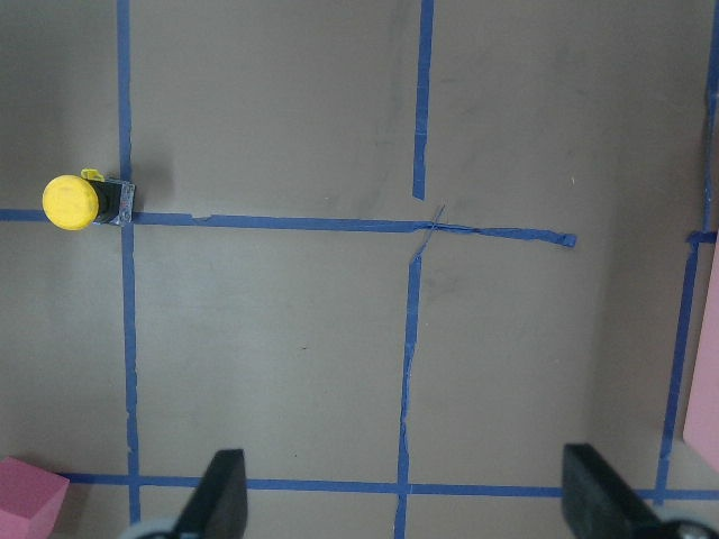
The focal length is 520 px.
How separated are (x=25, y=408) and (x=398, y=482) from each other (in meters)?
0.340

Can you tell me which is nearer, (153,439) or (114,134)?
(114,134)

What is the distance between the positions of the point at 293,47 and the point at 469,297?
0.821ft

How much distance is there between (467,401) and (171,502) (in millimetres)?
285

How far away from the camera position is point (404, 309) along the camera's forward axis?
1.473 feet

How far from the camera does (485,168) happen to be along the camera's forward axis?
16.98 inches

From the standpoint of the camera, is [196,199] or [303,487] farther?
[303,487]

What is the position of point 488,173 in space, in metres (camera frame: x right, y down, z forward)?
(0.105, -0.081, 0.432)

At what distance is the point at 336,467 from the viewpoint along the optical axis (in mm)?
471

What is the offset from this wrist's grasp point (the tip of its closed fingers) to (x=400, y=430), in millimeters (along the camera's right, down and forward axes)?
(23, 85, 305)

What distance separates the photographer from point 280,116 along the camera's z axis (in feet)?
1.392

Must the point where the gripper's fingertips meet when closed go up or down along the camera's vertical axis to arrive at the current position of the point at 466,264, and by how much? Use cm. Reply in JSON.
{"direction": "up", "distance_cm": 6.4}

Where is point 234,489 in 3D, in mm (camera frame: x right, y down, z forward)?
(-32, 56, 133)

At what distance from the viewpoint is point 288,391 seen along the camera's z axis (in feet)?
1.507

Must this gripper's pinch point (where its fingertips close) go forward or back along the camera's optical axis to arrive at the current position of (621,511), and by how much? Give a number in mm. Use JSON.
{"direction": "back", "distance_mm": 49}

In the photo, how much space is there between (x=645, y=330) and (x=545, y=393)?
0.102 metres

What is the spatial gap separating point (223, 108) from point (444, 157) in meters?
0.185

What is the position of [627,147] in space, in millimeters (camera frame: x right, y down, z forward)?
(220, -102, 429)

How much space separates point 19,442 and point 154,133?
11.96 inches

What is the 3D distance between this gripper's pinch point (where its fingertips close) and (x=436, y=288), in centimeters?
29.4

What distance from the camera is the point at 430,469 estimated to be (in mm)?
471

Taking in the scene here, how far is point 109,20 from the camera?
1.354ft

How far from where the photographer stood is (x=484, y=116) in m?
0.425

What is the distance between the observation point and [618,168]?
43.2 cm

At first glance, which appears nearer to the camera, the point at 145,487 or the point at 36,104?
the point at 36,104
